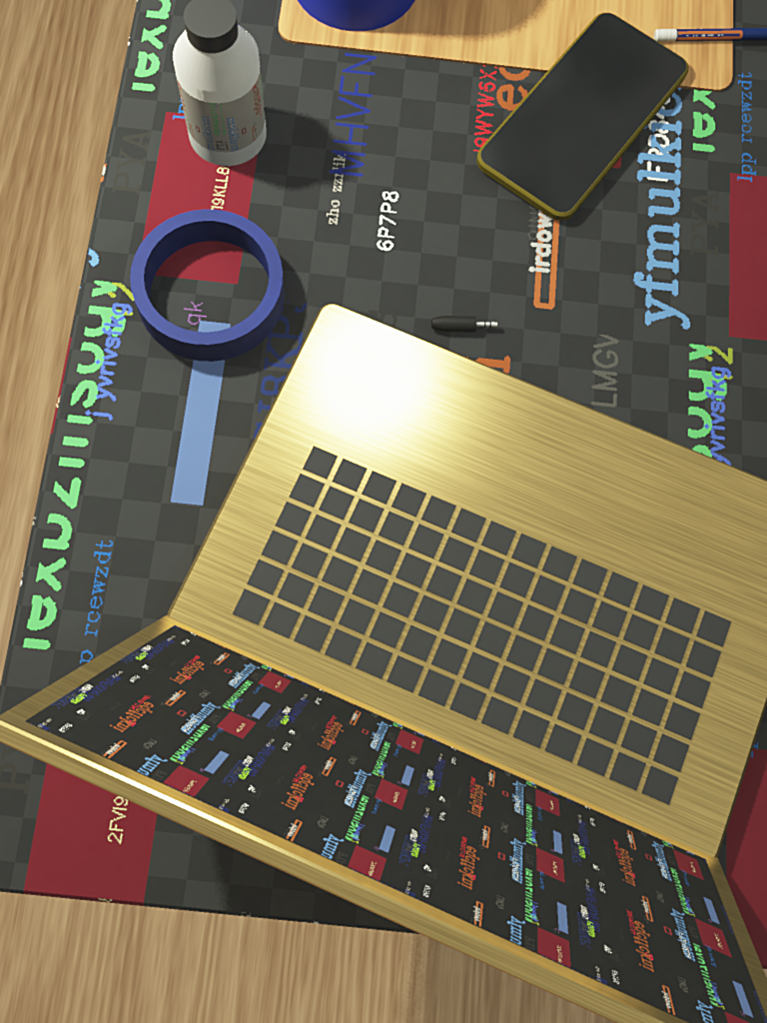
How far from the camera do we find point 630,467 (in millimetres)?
663

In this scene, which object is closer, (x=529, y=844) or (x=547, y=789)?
(x=529, y=844)

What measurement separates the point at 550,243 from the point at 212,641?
336mm

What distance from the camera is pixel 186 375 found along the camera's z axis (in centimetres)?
68.2

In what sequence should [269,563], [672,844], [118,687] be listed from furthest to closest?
[269,563] → [672,844] → [118,687]

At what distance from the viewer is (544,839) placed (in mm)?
526

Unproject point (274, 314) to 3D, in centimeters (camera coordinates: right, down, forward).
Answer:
(-6.7, -12.1, 67.9)

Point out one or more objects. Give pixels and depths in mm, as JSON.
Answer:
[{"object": "plug", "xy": [459, 324], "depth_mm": 689}]

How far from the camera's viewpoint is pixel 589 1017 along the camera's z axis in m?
1.355

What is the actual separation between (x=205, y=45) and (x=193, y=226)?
107mm

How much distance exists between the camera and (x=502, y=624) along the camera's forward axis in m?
0.631

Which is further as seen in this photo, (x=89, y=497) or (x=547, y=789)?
(x=89, y=497)

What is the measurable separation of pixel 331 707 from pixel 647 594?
0.196 metres

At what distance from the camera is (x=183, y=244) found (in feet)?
2.308

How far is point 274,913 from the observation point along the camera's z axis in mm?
593

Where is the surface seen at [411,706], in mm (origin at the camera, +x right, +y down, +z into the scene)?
(16, 108, 616)

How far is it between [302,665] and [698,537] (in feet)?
0.798

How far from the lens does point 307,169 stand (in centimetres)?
72.8
